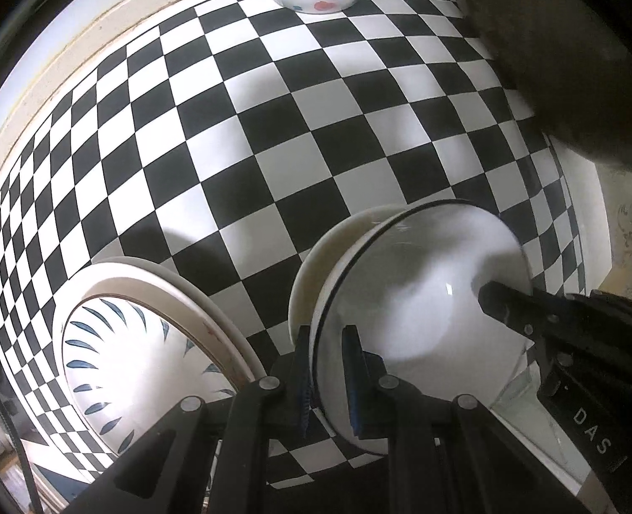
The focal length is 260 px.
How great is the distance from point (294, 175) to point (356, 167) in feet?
0.16

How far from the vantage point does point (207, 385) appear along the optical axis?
0.17 metres

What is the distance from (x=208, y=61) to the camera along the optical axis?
0.570 feet

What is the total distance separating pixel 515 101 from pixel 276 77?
269 millimetres

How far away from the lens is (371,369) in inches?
3.32

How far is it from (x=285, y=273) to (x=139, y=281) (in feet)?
0.35

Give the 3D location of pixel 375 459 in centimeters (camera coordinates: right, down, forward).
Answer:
(6.0, 21.3, 20.5)

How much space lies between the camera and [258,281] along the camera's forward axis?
0.19m

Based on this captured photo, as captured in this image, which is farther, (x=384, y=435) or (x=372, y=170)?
(x=372, y=170)

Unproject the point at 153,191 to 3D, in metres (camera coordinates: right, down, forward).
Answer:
(-0.135, -0.055, 0.178)

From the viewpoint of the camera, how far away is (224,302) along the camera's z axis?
18.7 centimetres

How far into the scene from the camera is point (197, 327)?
148 millimetres

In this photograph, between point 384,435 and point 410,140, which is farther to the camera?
point 410,140

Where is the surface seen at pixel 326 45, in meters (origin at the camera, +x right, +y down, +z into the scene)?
(0.007, -0.197, 0.180)

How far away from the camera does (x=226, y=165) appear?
182 mm

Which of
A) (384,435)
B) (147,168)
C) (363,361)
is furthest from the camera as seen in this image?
(147,168)

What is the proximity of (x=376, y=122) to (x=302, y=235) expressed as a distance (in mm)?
112

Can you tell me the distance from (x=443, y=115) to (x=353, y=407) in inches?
9.44

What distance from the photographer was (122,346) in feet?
0.56

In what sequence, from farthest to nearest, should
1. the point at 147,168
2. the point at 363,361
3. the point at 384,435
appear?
the point at 147,168
the point at 363,361
the point at 384,435

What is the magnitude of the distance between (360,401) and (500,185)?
241 millimetres

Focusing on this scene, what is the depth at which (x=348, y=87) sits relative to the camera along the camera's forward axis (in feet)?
0.61

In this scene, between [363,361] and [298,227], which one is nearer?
[363,361]
